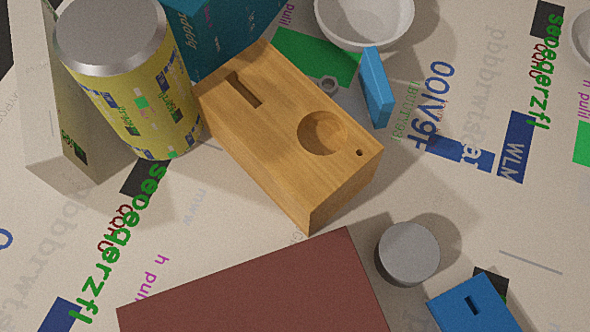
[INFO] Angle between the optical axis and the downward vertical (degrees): 24
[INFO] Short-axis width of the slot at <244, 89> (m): 0.010
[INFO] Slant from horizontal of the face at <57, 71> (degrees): 90
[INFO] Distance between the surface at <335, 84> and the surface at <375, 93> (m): 0.044
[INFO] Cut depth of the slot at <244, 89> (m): 0.013
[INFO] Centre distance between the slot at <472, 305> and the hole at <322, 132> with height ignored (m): 0.145
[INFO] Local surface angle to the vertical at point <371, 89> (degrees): 0
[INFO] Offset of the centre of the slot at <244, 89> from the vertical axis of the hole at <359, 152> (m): 0.092
